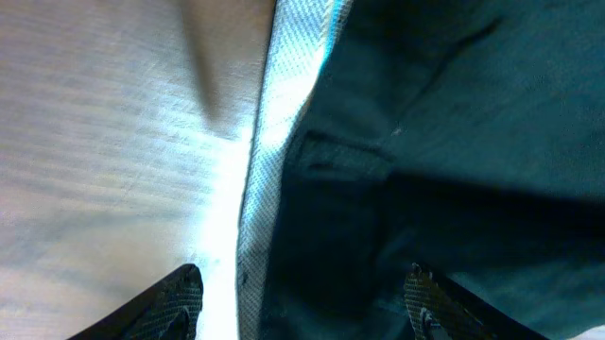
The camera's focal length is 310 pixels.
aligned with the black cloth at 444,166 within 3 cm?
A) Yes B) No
B) No
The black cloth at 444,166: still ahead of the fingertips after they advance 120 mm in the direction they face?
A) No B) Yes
A) No
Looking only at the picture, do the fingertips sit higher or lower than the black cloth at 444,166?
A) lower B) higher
A) lower
